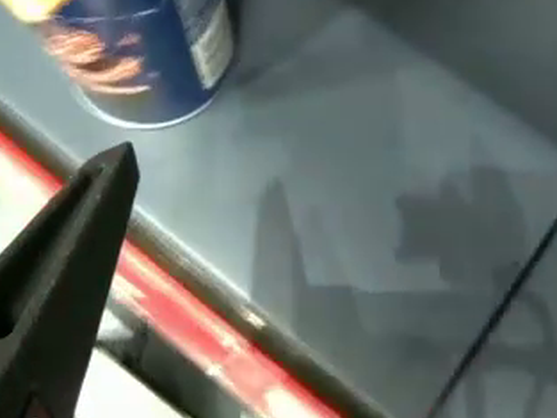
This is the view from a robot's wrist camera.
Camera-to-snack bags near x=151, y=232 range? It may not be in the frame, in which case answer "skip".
skip

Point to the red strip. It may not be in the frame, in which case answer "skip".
x=180, y=315

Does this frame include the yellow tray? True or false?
False.

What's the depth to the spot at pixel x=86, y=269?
3.9 inches.

